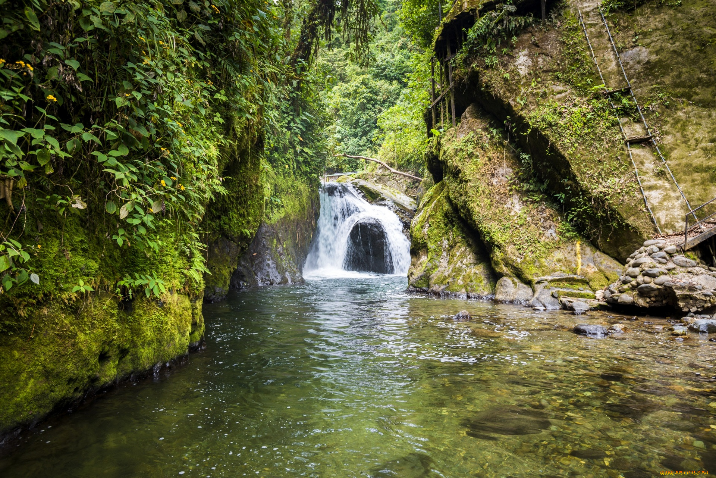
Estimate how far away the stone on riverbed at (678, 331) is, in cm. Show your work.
Opposite edges: (668, 329), (687, 329)
Physical size ≈ 28.7 cm
Size in the image = 687 − 668 = 19 px
Focal length ≈ 360 px
Distance = focal length × physical size / size in the image = 360 × 28.7 / 19 = 543.8 cm
